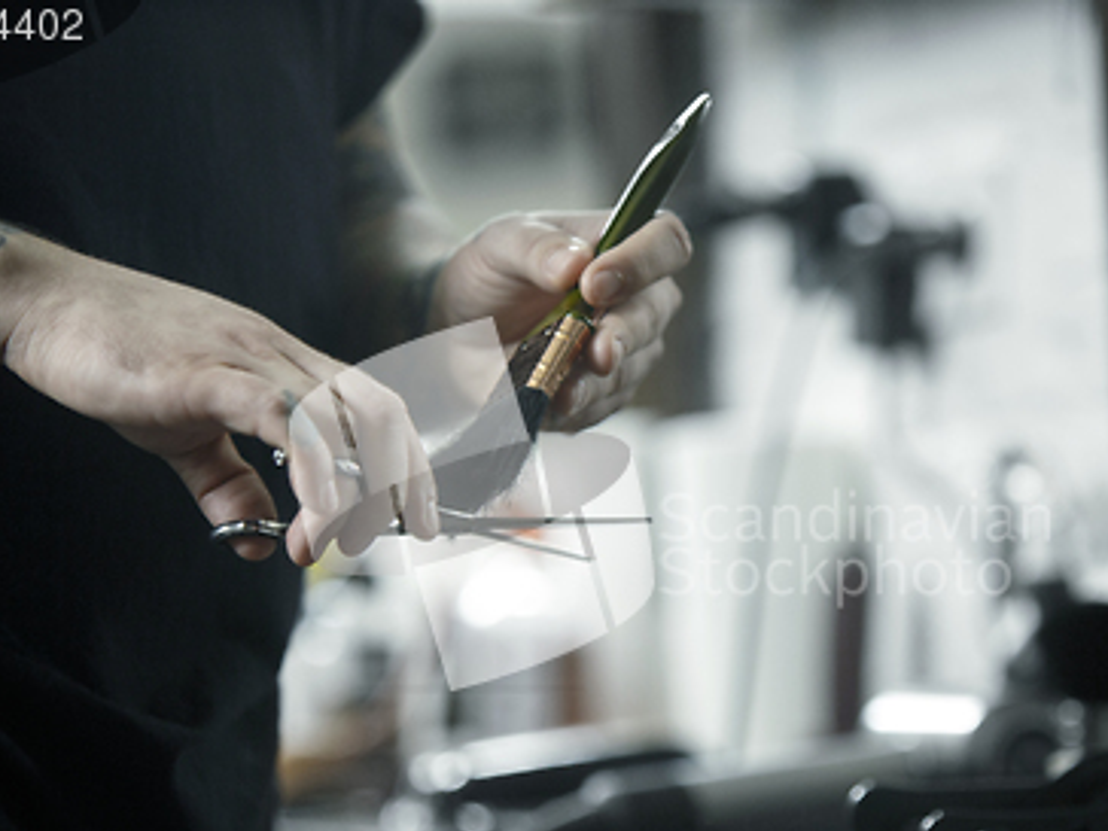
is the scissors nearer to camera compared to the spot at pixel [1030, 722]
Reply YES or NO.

YES

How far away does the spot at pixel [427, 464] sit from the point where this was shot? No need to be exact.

31 inches

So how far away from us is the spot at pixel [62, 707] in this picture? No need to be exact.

35 inches

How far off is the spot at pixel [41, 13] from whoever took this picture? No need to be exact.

34 inches

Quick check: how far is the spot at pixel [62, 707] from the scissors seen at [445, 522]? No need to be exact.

8 inches

